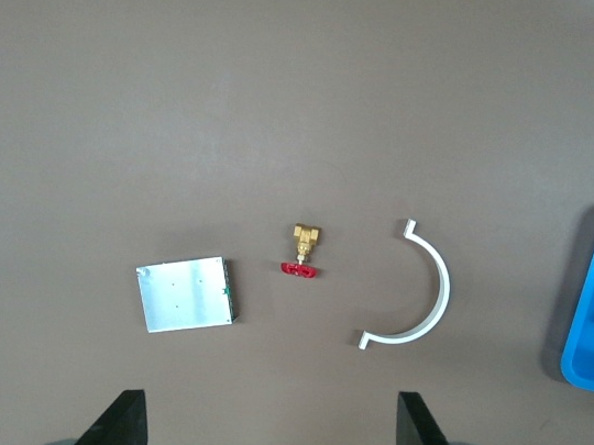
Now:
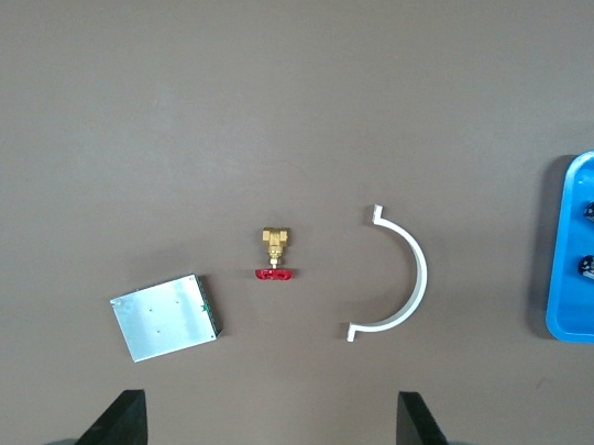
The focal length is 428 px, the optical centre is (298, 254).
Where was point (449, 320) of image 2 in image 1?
[463, 345]
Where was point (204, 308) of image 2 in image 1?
[225, 291]
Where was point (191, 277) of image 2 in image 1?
[218, 259]
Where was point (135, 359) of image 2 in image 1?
[150, 330]
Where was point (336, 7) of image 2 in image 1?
[403, 22]
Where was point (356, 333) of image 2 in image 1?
[369, 342]
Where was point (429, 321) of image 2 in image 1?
[443, 343]
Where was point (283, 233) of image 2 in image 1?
[314, 232]
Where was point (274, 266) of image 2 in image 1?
[300, 262]
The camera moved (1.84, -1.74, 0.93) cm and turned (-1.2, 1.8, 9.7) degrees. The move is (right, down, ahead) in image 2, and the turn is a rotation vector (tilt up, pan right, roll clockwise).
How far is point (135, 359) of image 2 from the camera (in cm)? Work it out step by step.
Match in image 1: (150, 330)
Lens distortion: small
With the camera's turn undone = (150, 330) rotated by (1.2, -1.8, -9.7) degrees = (150, 347)
Shift in x = 150 − 135 = 15 px
Pixels from centre = 150 − 298 = -148 px
Depth = (focal length × move right − pixels from centre × move ahead) ÷ shift = (428 × 1.84 − (-148) × 0.93) ÷ 15 = (787.52 − (-137.64)) ÷ 15 = 925.16 ÷ 15 = 61.7 cm
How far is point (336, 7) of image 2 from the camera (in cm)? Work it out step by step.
Match in image 1: (403, 22)
Lens distortion: small
With the camera's turn undone = (403, 22) rotated by (1.2, -1.8, -9.7) degrees = (349, -2)
Shift in x = 349 − 336 = 13 px
Pixels from centre = 349 − 298 = 51 px
Depth = (focal length × move right − pixels from centre × move ahead) ÷ shift = (428 × 1.84 − 51 × 0.93) ÷ 13 = (787.52 − 47.43) ÷ 13 = 740.09 ÷ 13 = 56.9 cm
